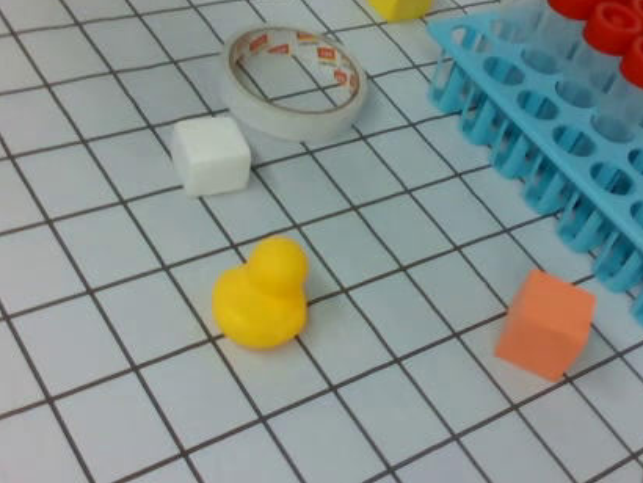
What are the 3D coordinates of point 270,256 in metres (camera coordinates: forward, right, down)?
(0.447, -0.024, 0.007)

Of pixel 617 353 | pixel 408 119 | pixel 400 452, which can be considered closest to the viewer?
pixel 400 452

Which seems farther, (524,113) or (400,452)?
(524,113)

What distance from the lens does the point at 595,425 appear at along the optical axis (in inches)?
18.70

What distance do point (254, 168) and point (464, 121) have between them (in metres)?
0.15

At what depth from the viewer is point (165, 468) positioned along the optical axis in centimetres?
40.7

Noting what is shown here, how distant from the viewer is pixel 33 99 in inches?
21.46

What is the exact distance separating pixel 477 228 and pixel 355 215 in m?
0.07

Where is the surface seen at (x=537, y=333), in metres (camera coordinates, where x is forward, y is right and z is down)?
(0.466, 0.106, 0.045)

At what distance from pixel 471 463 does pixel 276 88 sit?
276 millimetres

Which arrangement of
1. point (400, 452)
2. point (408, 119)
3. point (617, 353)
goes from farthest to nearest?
point (408, 119)
point (617, 353)
point (400, 452)

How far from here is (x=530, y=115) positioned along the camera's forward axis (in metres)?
0.57

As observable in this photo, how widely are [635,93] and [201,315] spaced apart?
11.06 inches

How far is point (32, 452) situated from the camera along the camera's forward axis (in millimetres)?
399

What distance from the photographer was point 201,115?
570mm

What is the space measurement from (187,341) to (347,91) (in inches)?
8.96

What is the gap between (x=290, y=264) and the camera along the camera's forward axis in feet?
1.47

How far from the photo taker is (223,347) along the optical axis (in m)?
0.46

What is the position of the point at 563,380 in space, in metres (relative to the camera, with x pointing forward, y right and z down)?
(0.490, 0.125, 0.072)

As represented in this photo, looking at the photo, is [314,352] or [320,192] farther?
[320,192]

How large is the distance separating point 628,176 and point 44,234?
0.32 meters

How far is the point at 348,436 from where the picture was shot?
438mm

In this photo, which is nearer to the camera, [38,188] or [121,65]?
[38,188]
